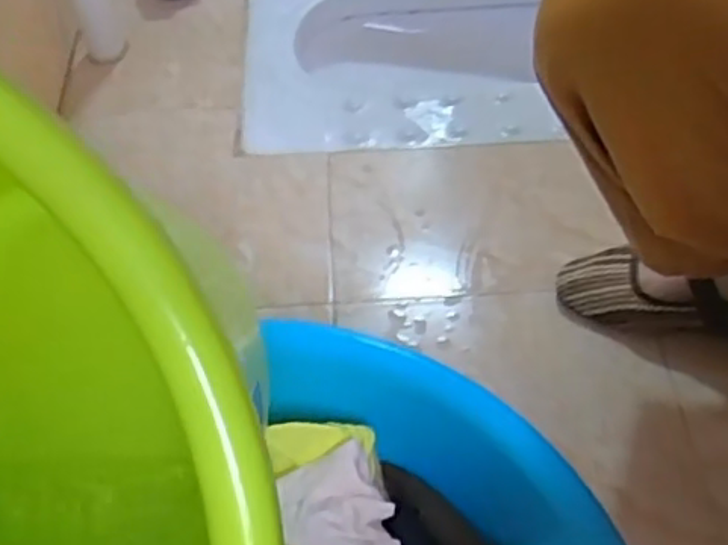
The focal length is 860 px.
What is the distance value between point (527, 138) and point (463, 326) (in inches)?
10.57

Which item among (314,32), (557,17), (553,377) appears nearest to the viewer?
(557,17)

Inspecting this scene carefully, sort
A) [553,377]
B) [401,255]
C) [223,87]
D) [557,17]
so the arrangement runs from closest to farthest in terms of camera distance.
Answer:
[557,17], [553,377], [401,255], [223,87]

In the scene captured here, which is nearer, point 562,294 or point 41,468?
point 41,468

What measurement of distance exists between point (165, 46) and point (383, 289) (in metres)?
0.475

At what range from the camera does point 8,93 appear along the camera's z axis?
0.702ft

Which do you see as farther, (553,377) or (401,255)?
(401,255)

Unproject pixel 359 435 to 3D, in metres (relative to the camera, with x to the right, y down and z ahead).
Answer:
(-0.003, 0.109, 0.579)

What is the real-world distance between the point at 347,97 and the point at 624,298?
1.400ft

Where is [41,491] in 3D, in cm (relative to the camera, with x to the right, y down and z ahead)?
(-19.1, 13.0, 51.3)

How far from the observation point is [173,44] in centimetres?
108.3

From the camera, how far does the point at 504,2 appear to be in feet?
3.847

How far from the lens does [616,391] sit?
0.758 metres

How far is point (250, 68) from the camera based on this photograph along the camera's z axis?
1.074 meters

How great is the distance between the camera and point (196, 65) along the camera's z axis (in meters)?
1.043

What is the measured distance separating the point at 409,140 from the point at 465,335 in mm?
264

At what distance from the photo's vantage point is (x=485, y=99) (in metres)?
1.011

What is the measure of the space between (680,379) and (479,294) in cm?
19.6

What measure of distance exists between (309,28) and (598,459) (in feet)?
2.318

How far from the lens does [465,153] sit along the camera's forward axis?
3.114ft

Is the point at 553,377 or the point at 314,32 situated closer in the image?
the point at 553,377

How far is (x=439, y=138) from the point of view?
961 millimetres

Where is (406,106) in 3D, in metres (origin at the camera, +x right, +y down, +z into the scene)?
(0.050, -0.194, 0.997)
